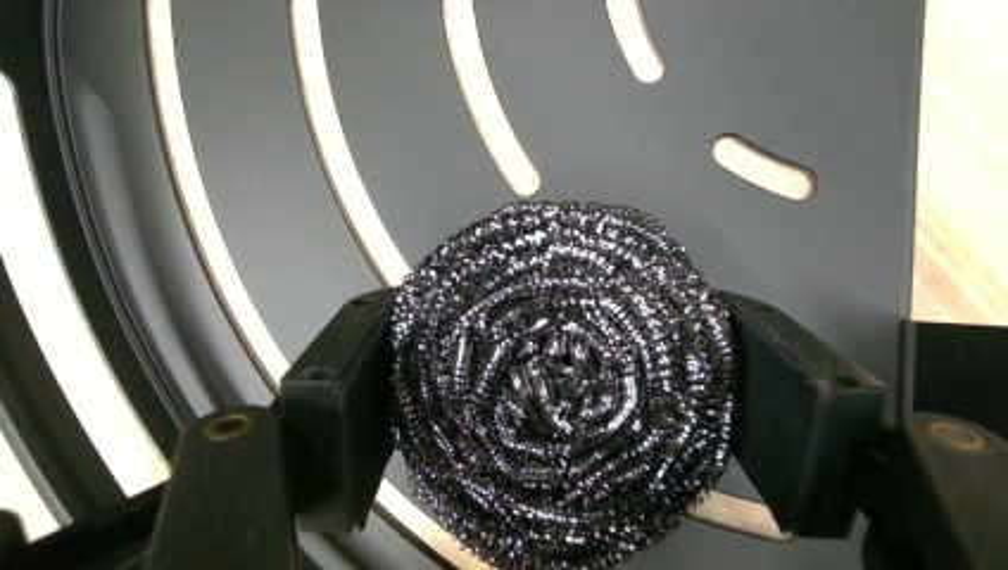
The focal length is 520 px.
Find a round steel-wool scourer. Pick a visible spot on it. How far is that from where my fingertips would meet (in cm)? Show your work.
Where the fingertips would meet: pixel (544, 314), depth ≈ 11.2 cm
Round steel-wool scourer: pixel (562, 336), depth ≈ 7.5 cm
Ahead = object depth − fingertip depth = 7.5 − 11.2 = -3.7 cm
Right of the fingertips ≈ 0.0 cm
Down from the fingertips ≈ 0.1 cm
Straight-line distance = √(ahead² + right² + down²) = √((-3.7)² + 0.0² + 0.1²) = 3.7 cm
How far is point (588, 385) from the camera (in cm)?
7.5
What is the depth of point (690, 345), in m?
0.077
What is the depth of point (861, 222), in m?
0.123
